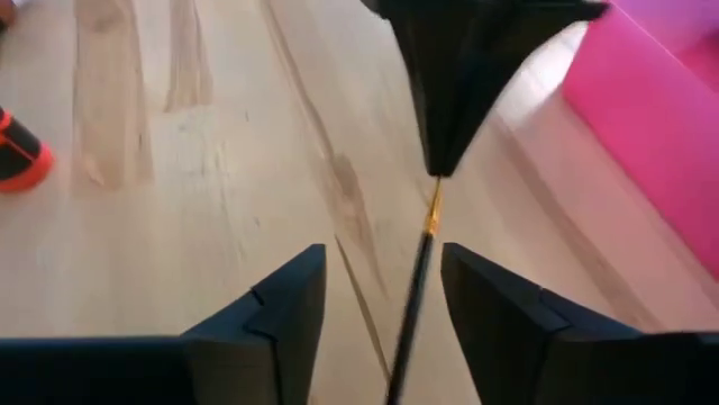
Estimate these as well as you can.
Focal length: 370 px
Aligning the fingers with the black handle at pixel (409,308), as seen in the wrist camera, takes a vertical move of 0.06 metres down.
In the photo, the black handle at pixel (409,308) is found to the right of the gripper.
For the fingertips to be even with the black handle at pixel (409,308), the arm must advance 0.05 metres.
